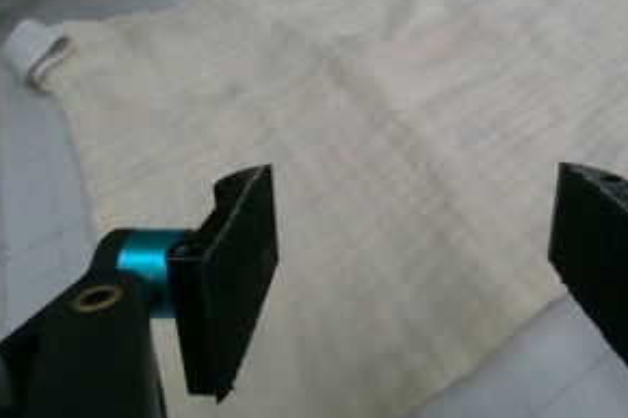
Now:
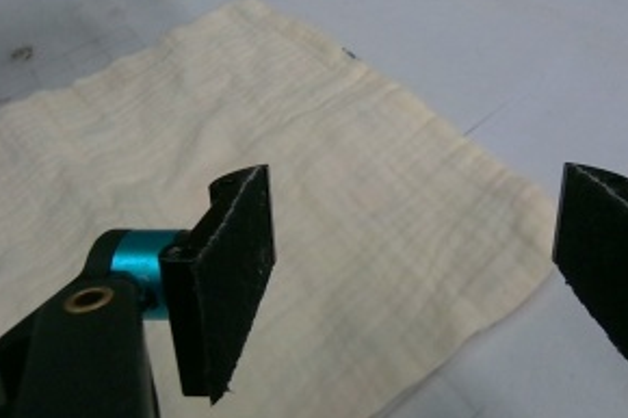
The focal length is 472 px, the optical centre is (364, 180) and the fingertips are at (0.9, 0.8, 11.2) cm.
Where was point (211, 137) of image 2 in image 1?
[424, 0]
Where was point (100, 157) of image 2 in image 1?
[311, 16]
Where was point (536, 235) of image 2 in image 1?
out of view
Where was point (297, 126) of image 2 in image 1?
out of view
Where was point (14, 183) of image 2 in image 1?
[229, 35]
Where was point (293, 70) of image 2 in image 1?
out of view
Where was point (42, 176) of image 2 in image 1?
[258, 28]
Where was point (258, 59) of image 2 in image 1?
out of view
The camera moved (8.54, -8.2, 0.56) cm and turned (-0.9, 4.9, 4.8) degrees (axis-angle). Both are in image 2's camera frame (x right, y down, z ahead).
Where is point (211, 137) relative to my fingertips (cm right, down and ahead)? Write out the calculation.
Match in image 1: (424, 0)
Lens distortion: small
Corrected for the turn = (424, 0) rotated by (0.9, -4.9, -4.8) degrees = (368, -10)
Disparity in x = 368 - 211 = 157 px
Pixels from centre = 368 - 364 = 4 px
Depth = (focal length · move right - pixels from centre · move ahead) / disparity = (472 · 8.54 - 4 · 0.56) / 157 = (4030.88 - 2.24) / 157 = 4028.64 / 157 = 25.7 cm
Right of the camera = (x - centre x) · depth / focal length = (211 - 364) · 25.7 / 472 = -8.3 cm
Down from the camera = (y - centre y) · depth / focal length = (137 - 180) · 25.7 / 472 = -2.3 cm
From the fingertips = (right, down, depth) - fingertips = (-8.3, -2.3, 25.7) - (0.9, 0.8, 11.2) = (-9.2, -3.1, 14.5) cm
Is that point where the fingertips would close? no
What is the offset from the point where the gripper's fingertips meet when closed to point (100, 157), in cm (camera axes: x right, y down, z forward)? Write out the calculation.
Match in image 1: (311, 16)
Lens distortion: small
Corrected for the turn = (311, 16) rotated by (0.9, -4.9, -4.8) degrees = (255, 12)
Disparity in x = 255 - 100 = 155 px
Pixels from centre = 255 - 364 = -109 px
Depth = (focal length · move right - pixels from centre · move ahead) / disparity = (472 · 8.54 - (-109) · 0.56) / 155 = (4030.88 - (-61.04)) / 155 = 4091.92 / 155 = 26.4 cm
Right of the camera = (x - centre x) · depth / focal length = (100 - 364) · 26.4 / 472 = -14.8 cm
Down from the camera = (y - centre y) · depth / focal length = (157 - 180) · 26.4 / 472 = -1.3 cm
From the fingertips = (right, down, depth) - fingertips = (-14.8, -1.3, 26.4) - (0.9, 0.8, 11.2) = (-15.7, -2.1, 15.2) cm
Is that point where the fingertips would close? no
